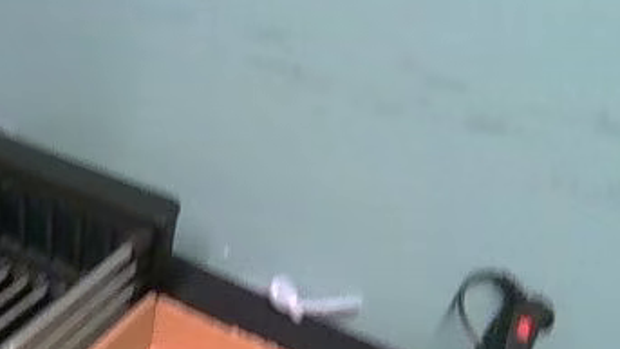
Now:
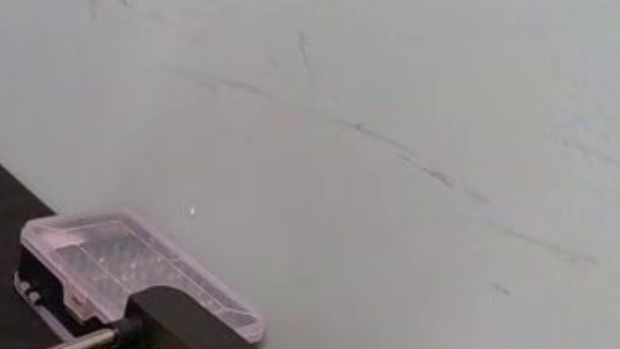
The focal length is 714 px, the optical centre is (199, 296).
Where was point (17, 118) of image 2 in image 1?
out of view
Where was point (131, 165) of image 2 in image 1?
out of view
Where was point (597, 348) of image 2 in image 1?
[205, 72]
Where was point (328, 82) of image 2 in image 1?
out of view
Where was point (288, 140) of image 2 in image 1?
out of view
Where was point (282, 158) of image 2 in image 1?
out of view
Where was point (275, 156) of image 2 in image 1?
out of view
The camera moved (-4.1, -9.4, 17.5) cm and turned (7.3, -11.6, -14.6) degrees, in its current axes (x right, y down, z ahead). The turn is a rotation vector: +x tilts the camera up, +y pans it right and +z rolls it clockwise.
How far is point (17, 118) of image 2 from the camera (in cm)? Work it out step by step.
In image 1: out of view, so can't triangulate
Depth ≈ 62.0 cm
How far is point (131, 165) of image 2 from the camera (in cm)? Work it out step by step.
In image 1: out of view, so can't triangulate
Depth ≈ 51.7 cm
